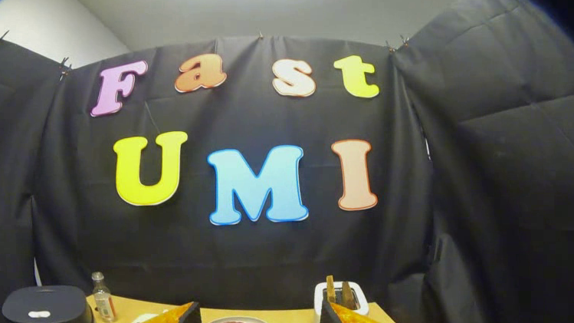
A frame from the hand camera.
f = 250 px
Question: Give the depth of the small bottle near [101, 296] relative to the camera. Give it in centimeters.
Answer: 47.5

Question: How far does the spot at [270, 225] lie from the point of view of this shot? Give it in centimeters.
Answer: 86.9

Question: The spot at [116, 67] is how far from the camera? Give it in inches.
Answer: 42.7

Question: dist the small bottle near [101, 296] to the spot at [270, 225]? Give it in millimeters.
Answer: 662

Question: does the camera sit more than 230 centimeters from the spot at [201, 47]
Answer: No.

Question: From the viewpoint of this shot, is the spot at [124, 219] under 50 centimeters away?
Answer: No.

